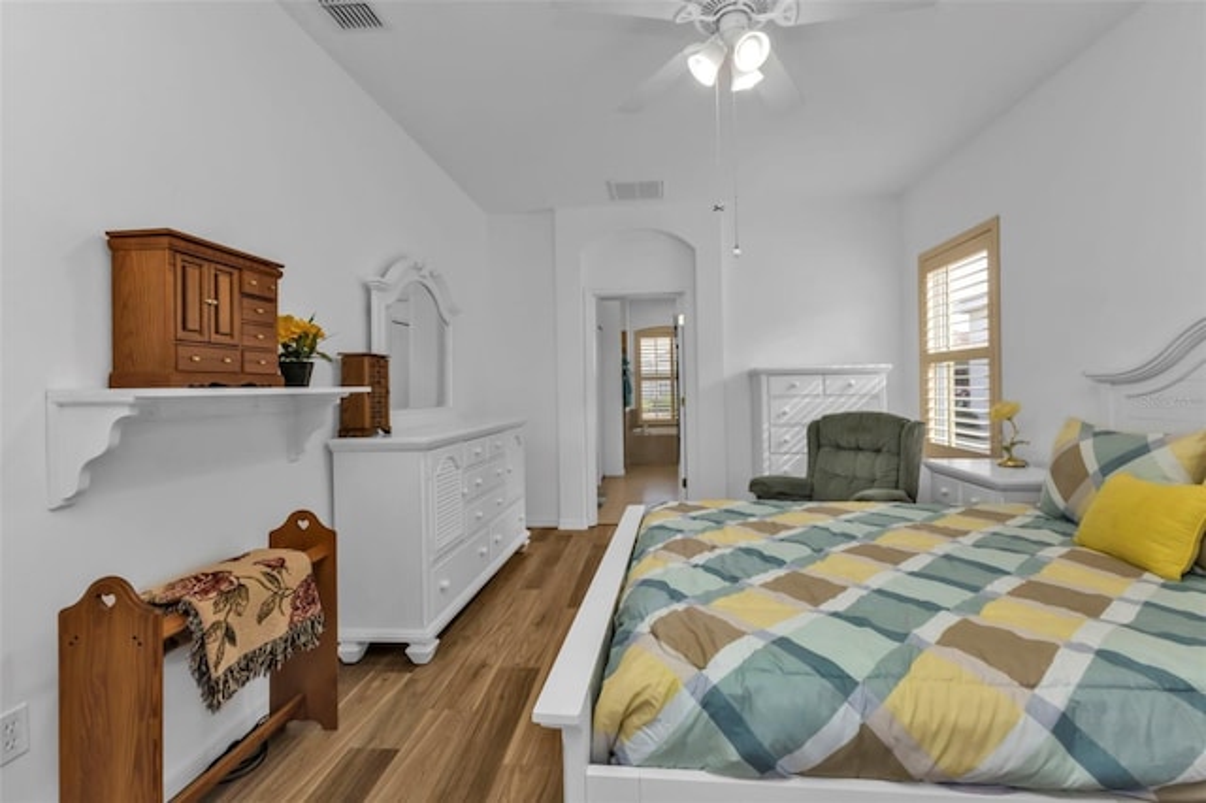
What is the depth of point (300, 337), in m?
2.178
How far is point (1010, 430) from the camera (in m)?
3.080
